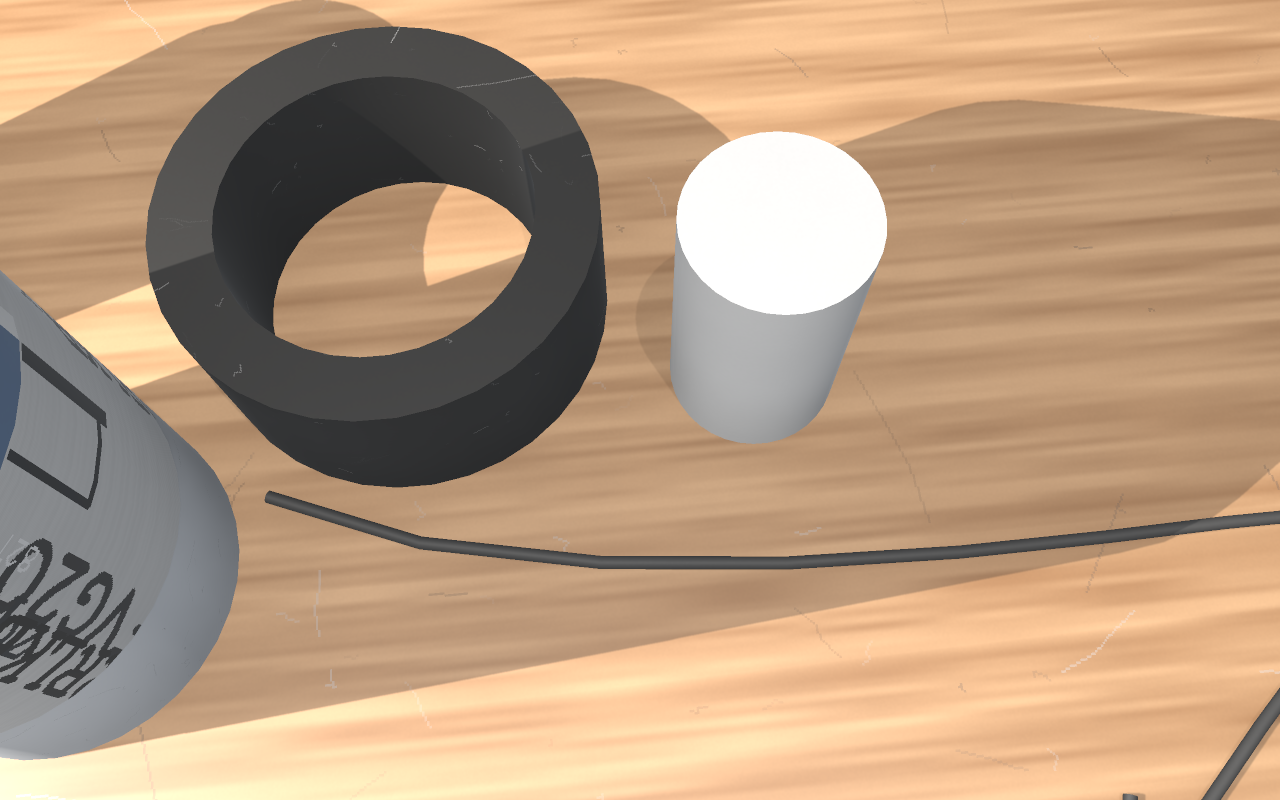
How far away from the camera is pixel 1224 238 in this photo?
32.4 cm

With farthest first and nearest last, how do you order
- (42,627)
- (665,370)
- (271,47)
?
(271,47), (665,370), (42,627)

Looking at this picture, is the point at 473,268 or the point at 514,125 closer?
the point at 514,125

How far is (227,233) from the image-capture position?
28.3 centimetres

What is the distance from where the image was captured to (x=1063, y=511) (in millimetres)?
295

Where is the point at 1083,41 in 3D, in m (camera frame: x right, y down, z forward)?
(0.133, -0.108, 0.349)

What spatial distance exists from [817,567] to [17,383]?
181 millimetres

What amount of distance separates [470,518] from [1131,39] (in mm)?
242

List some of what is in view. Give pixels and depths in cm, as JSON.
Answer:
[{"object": "cylinder", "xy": [769, 281], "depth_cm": 23.4}]

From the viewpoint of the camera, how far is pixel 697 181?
24.3cm

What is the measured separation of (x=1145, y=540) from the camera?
11.50 inches

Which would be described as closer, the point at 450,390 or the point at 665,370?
the point at 450,390

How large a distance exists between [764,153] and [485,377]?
0.08m

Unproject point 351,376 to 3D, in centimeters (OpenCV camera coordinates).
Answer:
(-6.4, -0.5, 25.8)

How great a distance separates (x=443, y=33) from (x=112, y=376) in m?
0.12

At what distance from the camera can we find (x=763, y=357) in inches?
9.90

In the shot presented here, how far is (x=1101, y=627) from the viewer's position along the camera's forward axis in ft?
0.93

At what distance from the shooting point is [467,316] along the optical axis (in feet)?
1.04
